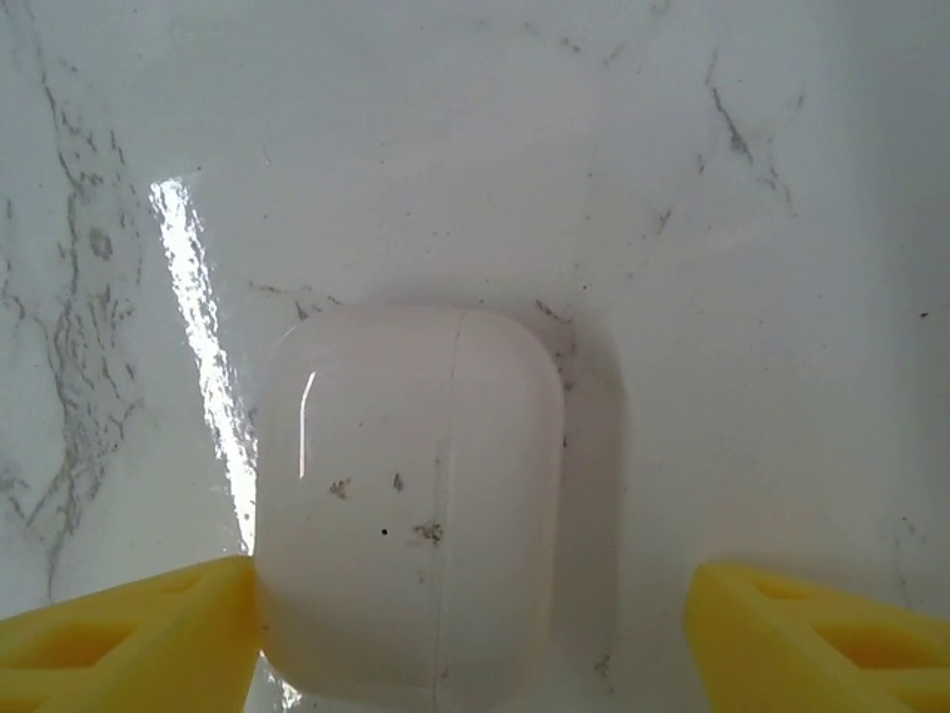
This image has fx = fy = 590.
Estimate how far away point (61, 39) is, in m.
0.101
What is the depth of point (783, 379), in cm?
9.1
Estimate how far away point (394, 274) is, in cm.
9.7
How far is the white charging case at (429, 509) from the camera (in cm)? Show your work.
True size ≈ 4.2 cm
Opposite edges: (259, 497), (555, 518)
Size in pixels = √((555 - 259)² + (518 - 497)²) = 297 px
Distance from the camera = focal length · true size / size in pixels = 590 · 4.2 / 297 = 8.3 cm
